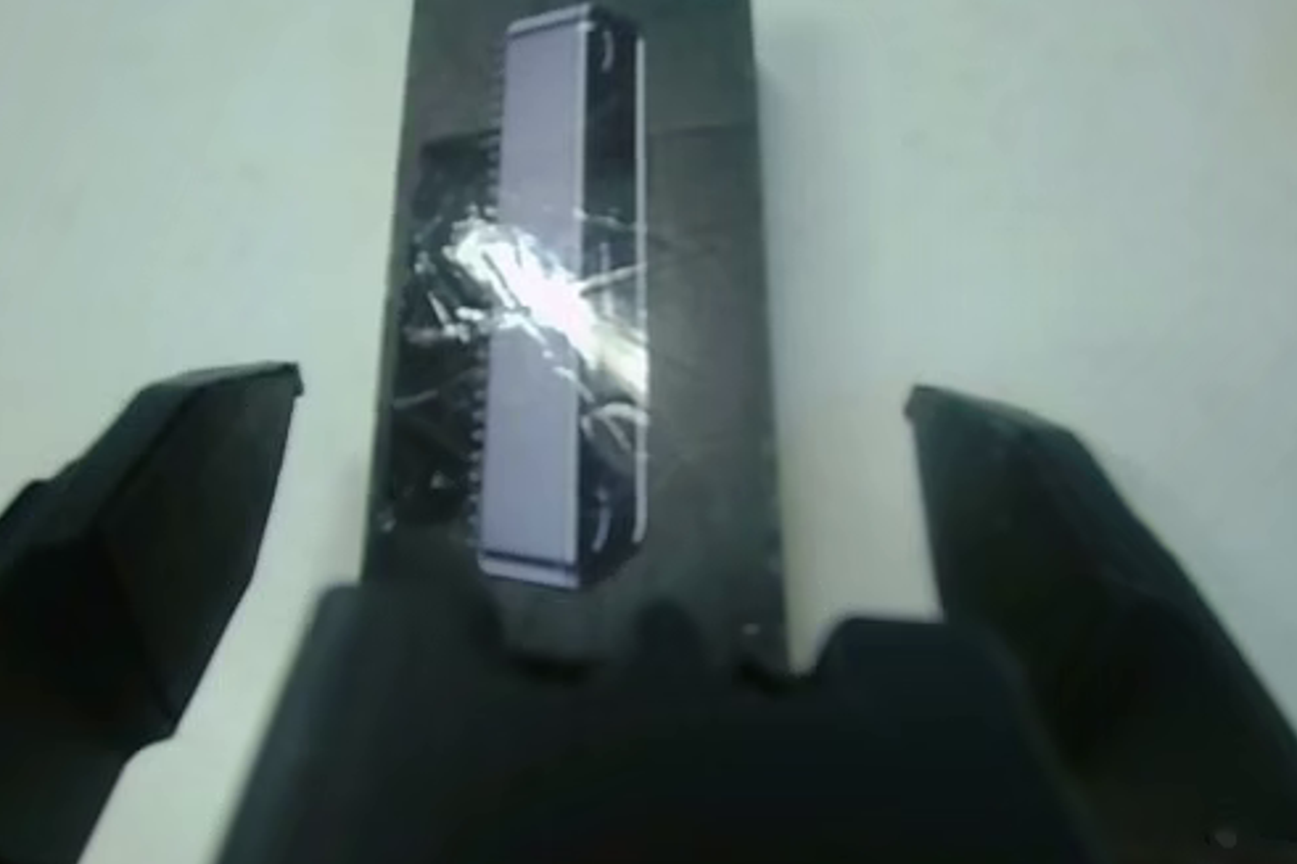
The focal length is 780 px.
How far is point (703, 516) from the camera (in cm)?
9.5
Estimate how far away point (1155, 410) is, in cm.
11.3
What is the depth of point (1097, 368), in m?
0.116
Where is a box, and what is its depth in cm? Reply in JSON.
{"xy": [574, 400], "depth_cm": 10.1}
